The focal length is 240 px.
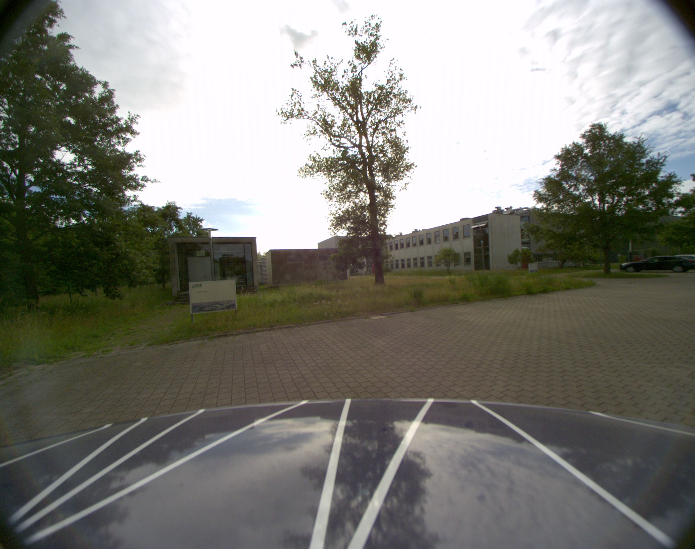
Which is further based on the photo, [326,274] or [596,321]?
[326,274]

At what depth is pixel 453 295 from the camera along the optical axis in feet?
36.2

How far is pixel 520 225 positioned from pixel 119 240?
41325 mm

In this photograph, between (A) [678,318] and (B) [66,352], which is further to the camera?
(A) [678,318]

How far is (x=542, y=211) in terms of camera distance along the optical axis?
21687mm

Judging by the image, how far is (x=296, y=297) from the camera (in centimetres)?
1214

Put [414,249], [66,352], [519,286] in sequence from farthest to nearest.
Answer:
[414,249] > [519,286] > [66,352]

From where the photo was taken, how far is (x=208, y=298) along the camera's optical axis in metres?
7.65

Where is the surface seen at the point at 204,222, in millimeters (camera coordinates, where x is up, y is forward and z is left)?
(9913, 44291, 26092)

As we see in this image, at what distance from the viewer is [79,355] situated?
5.41 meters

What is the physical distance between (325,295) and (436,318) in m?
5.02

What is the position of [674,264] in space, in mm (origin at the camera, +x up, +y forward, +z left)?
(1088, 21021, -28025)

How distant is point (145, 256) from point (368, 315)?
36.7 feet

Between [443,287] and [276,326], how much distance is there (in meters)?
10.1

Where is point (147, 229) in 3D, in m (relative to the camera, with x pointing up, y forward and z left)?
(2.38, 12.14, 10.01)

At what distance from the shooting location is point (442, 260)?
110ft

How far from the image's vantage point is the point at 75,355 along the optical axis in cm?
536

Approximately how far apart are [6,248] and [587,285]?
25619 mm

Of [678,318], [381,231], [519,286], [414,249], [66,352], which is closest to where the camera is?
[66,352]

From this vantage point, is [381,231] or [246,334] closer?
[246,334]

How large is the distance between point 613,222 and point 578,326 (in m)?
21.6

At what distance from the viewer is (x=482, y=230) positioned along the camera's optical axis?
35031mm

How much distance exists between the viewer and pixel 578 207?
1811cm
